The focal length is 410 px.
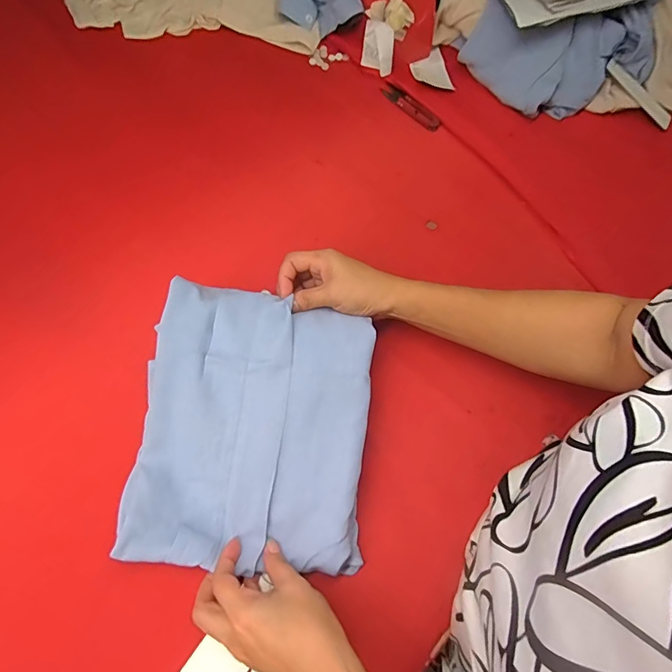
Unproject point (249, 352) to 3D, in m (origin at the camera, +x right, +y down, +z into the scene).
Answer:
(-0.081, 0.016, 0.386)

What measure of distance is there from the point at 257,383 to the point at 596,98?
59.1 cm

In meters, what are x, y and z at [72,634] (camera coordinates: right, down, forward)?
(-0.225, 0.255, 0.351)

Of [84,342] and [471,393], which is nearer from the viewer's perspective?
[471,393]

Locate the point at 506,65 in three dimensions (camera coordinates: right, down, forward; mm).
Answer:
(222, -352, 537)

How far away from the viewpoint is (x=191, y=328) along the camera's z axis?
1.284 feet

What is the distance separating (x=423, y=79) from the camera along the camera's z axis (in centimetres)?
58.9

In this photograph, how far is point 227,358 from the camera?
38.7 cm

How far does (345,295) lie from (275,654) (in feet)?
0.954

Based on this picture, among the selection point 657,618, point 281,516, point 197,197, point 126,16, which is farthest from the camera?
point 126,16

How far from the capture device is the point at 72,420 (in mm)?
447

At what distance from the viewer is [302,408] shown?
1.239 feet

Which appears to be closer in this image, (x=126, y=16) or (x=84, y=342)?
(x=84, y=342)

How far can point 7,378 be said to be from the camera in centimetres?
44.4

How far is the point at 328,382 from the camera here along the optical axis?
0.379 meters

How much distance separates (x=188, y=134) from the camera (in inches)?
21.82

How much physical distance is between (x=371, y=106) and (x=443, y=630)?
0.615 metres

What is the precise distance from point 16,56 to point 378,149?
0.530 metres

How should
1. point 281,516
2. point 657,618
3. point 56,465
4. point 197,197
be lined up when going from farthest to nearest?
point 197,197, point 56,465, point 281,516, point 657,618

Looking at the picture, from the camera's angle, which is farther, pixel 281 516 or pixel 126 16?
pixel 126 16

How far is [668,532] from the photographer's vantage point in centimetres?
19.0

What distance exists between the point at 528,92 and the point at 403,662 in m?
0.665

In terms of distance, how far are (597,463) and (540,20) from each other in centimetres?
53.6
